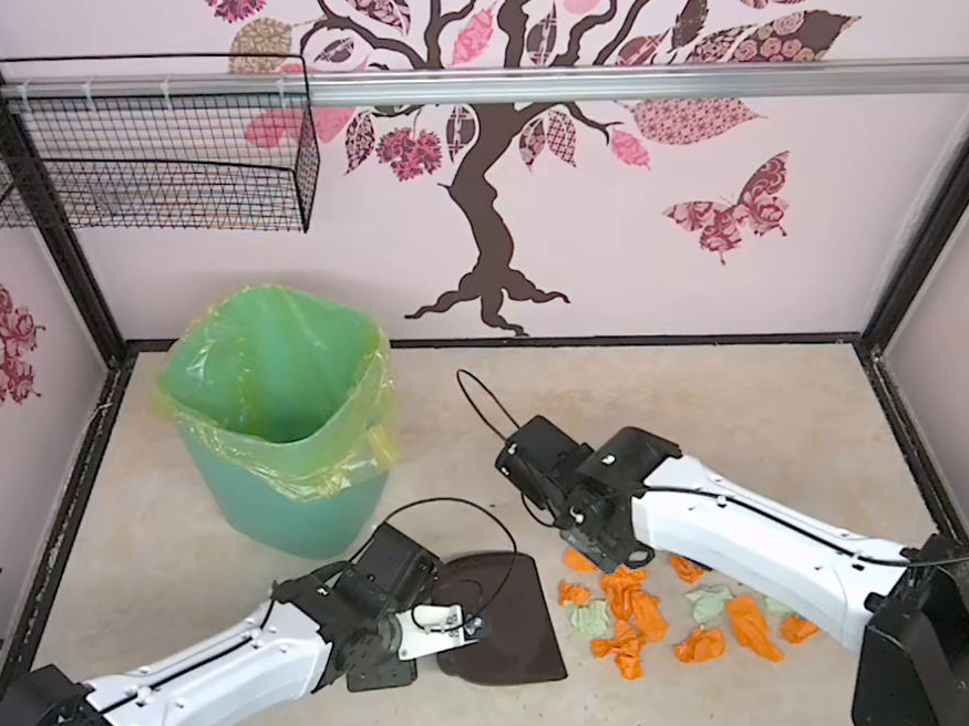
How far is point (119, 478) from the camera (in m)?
1.090
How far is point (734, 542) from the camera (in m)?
0.547
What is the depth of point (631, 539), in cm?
61.9
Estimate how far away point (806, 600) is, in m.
0.519
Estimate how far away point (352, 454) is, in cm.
84.7
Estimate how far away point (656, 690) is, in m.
0.895
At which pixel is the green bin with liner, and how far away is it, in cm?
(281, 401), 107.5 cm
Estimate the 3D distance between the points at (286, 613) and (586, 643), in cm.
44.1
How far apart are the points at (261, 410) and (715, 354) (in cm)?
67.7
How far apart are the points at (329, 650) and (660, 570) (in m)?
0.519
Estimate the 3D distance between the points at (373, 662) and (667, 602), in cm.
43.5
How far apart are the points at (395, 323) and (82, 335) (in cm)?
46.7
